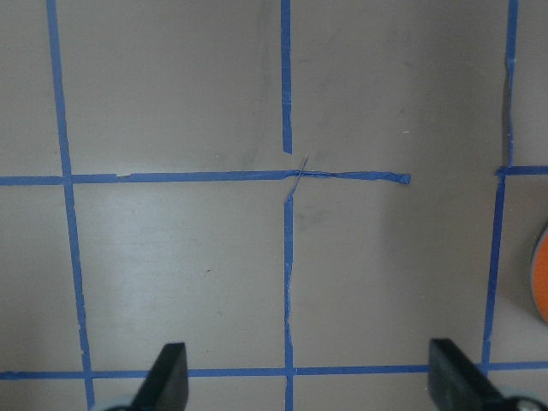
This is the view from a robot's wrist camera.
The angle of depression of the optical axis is 81°.
